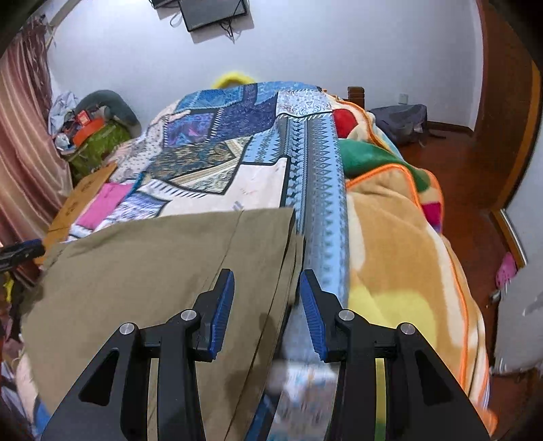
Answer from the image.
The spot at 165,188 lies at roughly 298 mm from the camera.
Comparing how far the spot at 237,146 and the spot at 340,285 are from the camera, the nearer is the spot at 340,285.
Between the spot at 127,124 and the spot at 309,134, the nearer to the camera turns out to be the spot at 309,134.
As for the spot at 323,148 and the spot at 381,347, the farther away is the spot at 323,148.
